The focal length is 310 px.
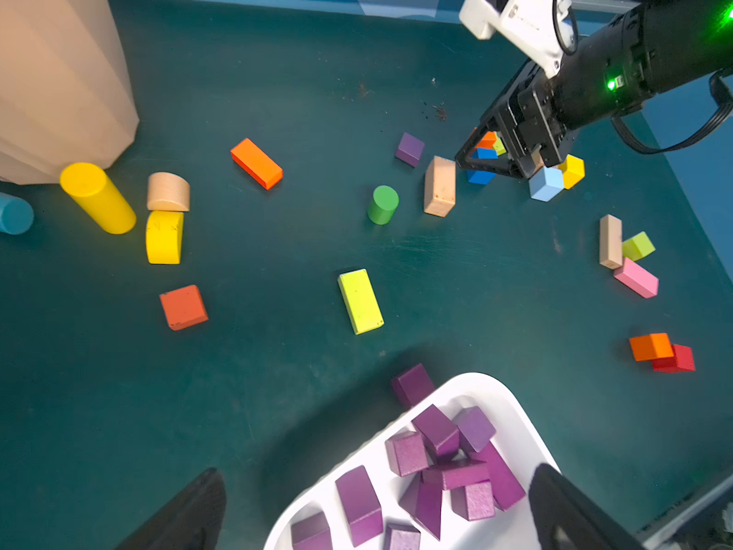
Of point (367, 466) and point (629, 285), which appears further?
point (629, 285)

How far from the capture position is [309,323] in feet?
1.02

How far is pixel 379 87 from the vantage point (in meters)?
0.44

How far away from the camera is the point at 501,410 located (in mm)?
280

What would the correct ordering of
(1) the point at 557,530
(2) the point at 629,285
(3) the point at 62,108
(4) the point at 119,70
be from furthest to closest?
(2) the point at 629,285
(4) the point at 119,70
(3) the point at 62,108
(1) the point at 557,530

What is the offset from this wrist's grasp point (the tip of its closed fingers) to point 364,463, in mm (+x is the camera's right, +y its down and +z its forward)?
(-5, 109, 189)

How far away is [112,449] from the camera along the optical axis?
0.24 meters

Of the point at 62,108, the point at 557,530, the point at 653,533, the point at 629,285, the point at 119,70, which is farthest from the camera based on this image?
the point at 629,285

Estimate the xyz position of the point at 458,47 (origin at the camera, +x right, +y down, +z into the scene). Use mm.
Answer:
(148, -334, 509)

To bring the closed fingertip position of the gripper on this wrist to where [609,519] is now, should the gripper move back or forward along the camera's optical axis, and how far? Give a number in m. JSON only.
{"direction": "back", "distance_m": 0.025}

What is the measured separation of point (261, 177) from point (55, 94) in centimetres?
15.2

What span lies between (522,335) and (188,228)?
1.269 feet

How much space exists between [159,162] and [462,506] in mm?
430

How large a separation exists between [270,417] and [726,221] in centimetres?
76.7

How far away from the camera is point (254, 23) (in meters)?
0.42

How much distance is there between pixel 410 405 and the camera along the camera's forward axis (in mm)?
288

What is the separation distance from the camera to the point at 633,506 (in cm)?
32.8

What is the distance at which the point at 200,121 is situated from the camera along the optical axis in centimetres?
35.6

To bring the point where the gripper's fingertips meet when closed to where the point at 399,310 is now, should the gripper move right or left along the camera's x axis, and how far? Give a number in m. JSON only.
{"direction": "right", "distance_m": 0.033}

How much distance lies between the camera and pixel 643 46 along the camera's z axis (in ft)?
0.65

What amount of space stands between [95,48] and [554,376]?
0.52 m

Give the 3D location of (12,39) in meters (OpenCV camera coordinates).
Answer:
(-0.205, -0.128, 0.197)

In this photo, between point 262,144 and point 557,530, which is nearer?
point 557,530

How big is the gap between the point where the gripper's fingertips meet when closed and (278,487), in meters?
0.22

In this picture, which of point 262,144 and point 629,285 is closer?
point 262,144

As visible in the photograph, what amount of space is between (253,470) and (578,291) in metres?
0.44

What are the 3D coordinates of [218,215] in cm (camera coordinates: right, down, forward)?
(-15.1, -5.5, 32.6)
